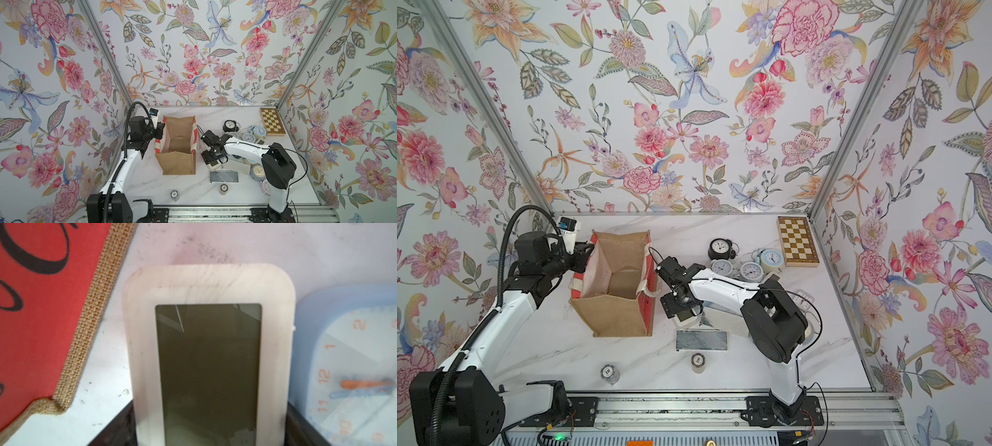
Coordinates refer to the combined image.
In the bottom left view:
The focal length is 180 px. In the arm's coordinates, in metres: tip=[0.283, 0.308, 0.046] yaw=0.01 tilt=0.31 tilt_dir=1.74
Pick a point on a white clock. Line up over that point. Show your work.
White clock: pixel (209, 282)
Spot straight below the gripper: (211, 376)
Offset right in the picture ≈ 0.001 m
Offset up in the picture ≈ 0.065 m
Picture right, in the arm's axes = (cos(yaw), sin(yaw)) = (cos(0.01), sin(0.01)) = (1.000, 0.010)
Picture up, in the arm's axes = (-sin(yaw), cos(yaw)) = (-0.010, 1.000)
Move = offset right · picture right + offset up · picture up = 0.001 · (1.000, 0.010) + 0.065 · (-0.010, 1.000) = (0.000, 0.065) m
Target = tip + move = (0.283, 0.308) + (0.000, 0.065) = (0.283, 0.373) m
Distance to move = √(0.000² + 0.065²) = 0.065 m
Lined up before moving (within 0.02 m)? 0.065 ≥ 0.02, so no
